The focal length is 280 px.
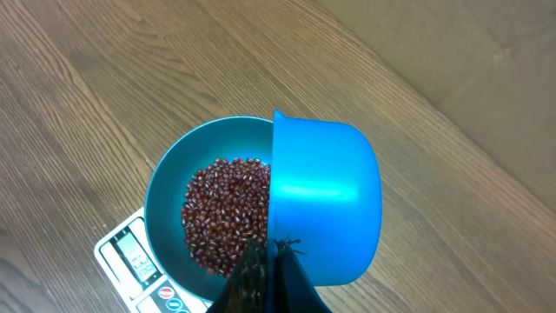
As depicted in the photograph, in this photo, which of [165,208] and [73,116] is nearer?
[165,208]

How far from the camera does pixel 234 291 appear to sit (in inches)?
2.42

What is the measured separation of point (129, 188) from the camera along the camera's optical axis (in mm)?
344

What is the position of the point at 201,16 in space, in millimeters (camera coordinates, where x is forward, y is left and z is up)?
(451, 120, 224)

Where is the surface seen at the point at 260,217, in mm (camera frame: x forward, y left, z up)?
(294, 16, -65)

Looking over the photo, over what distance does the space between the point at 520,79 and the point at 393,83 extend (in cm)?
15.6

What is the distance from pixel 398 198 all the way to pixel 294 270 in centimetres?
34.8

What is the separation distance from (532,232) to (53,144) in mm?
645

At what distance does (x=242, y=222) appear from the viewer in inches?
11.38

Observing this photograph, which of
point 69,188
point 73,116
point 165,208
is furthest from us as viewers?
point 73,116

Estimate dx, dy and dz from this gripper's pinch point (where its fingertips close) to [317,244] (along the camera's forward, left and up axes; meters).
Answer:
(0.007, -0.015, 0.002)

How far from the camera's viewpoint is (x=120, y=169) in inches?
13.80

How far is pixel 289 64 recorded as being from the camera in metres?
0.437

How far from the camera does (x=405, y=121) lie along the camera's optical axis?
0.424 meters

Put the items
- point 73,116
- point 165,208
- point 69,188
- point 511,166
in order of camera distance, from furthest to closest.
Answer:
point 511,166
point 73,116
point 69,188
point 165,208

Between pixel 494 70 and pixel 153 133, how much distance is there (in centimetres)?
44.1

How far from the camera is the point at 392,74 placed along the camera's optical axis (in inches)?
17.84

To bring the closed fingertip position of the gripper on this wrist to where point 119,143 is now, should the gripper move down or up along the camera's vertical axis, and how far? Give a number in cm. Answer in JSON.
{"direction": "up", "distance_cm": 5.0}

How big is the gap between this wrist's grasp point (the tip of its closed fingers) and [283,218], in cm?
1.4

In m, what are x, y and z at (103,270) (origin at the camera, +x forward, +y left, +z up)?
(0.309, 0.190, -0.128)

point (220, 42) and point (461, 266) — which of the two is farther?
point (220, 42)

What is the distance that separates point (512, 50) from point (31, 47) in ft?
2.048

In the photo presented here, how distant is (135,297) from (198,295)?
11.6cm

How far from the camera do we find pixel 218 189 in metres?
0.303

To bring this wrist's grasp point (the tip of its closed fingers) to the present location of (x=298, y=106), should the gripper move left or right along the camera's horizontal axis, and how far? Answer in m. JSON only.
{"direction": "right", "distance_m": 0.034}

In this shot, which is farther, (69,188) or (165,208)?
(69,188)

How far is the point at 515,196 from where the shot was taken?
0.399 metres
